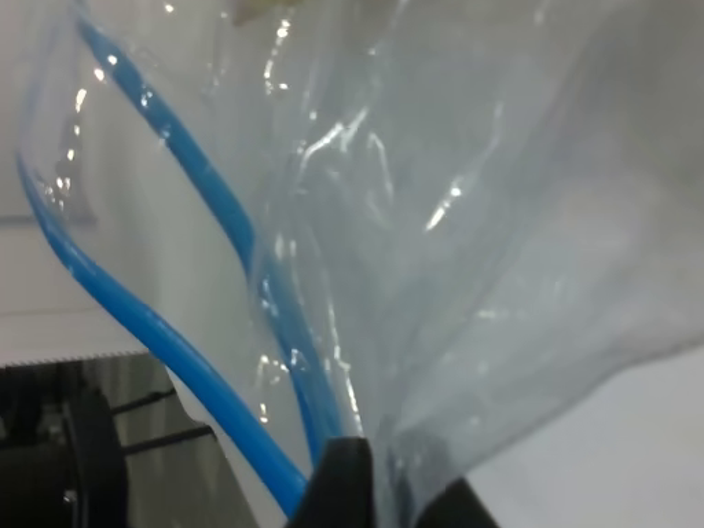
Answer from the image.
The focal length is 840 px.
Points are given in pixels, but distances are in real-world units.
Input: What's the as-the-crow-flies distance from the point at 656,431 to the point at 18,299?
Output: about 51.3 in
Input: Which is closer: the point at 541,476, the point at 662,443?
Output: the point at 662,443
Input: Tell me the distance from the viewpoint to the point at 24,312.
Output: about 52.6 in
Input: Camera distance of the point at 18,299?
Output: about 52.6 in
